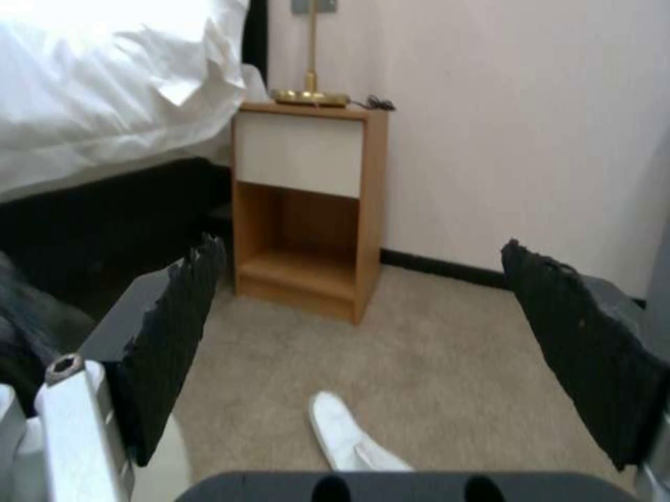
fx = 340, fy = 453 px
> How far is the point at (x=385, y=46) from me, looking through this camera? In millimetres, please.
around 1154 mm
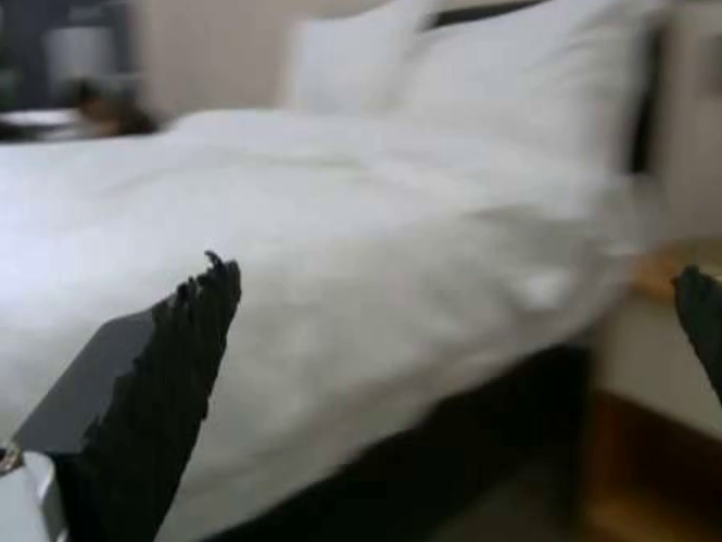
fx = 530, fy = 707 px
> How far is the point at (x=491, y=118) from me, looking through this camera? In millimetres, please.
around 1172 mm
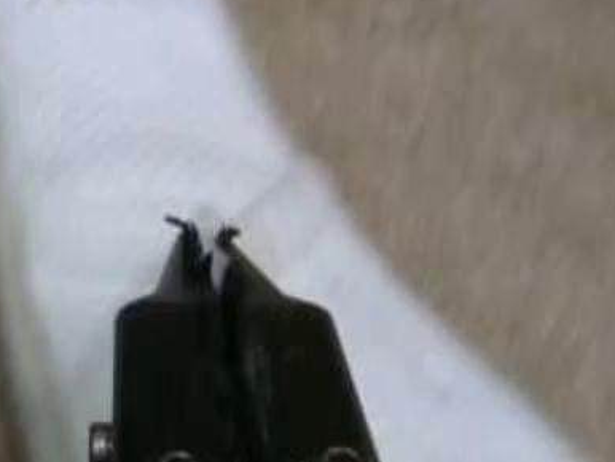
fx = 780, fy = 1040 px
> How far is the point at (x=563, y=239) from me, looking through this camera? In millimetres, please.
around 259 mm
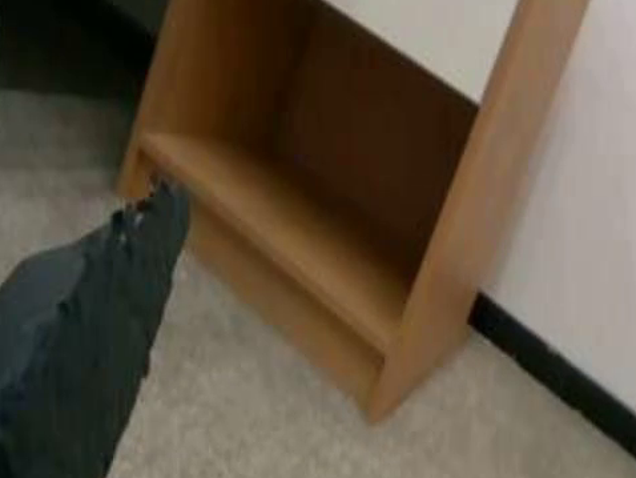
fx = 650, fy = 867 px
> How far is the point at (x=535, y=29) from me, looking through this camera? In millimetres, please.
around 625 mm
